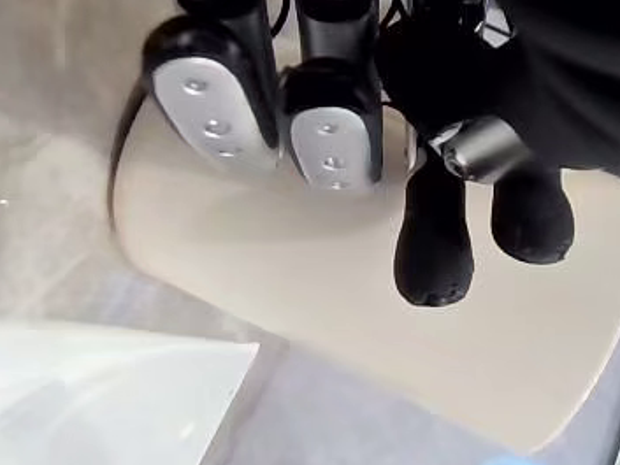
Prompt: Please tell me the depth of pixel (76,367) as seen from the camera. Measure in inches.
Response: 12.6 inches

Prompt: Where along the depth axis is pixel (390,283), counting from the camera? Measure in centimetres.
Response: 13.8 centimetres

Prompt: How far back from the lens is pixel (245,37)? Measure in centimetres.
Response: 9.0 centimetres

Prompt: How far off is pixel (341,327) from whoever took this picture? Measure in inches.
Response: 5.9 inches

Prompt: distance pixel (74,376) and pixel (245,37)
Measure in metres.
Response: 0.278 metres

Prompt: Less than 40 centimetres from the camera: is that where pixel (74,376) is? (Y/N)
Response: Y

